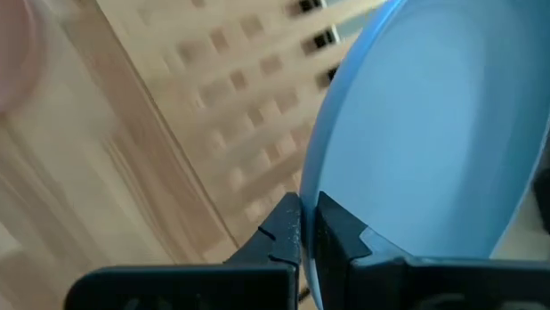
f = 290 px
> The spot at (281,96) vs the spot at (93,111): how much deeper into the scene is the first? Roughly is fine.
10 cm.
> Which is nearer in depth, the spot at (189,113) or the spot at (499,232)?
The spot at (499,232).
> Judge whether the spot at (114,29) lies more than 44 cm away from the camera.
No.
> the depth at the spot at (338,140)? Roughly is fine.
11 cm.
> Compute the depth of the spot at (117,141) in camera coordinates. Roughly is fine.
31 cm.
> Length of the straight line joining the spot at (93,111) and the spot at (117,141)? Roughly is fine.
4 cm.
